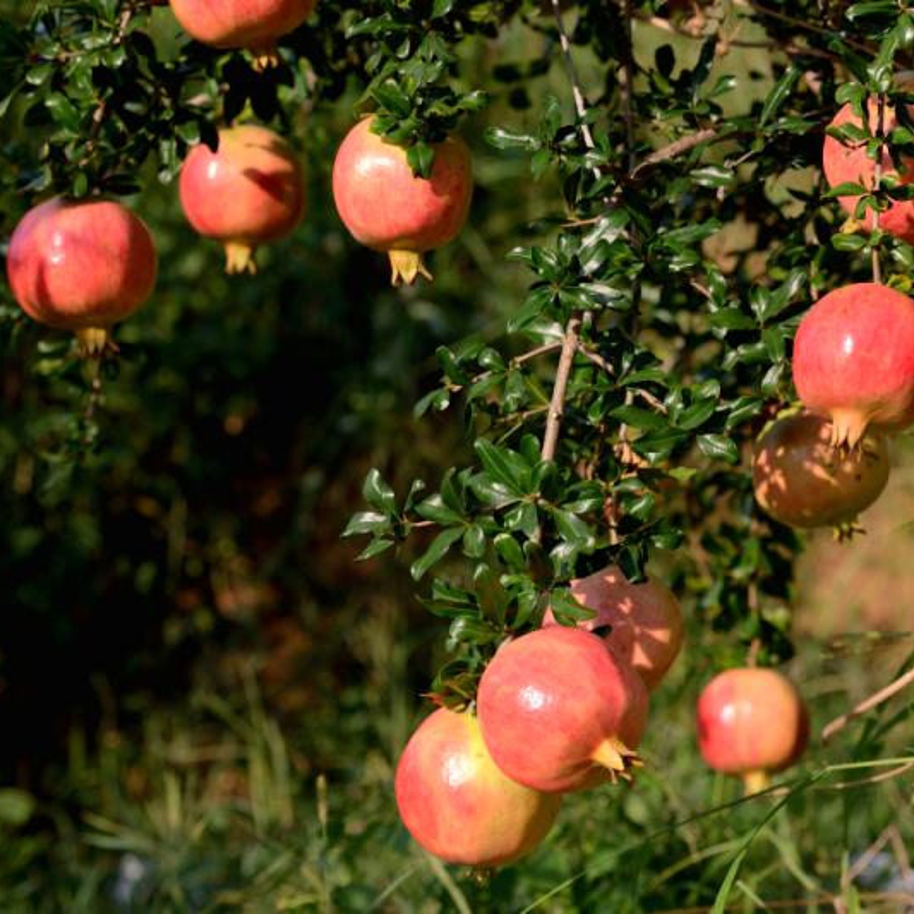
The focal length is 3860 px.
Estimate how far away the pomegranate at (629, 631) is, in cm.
209.4
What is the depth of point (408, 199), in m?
2.121
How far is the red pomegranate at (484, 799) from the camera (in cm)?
203.1
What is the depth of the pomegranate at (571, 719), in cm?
196.8
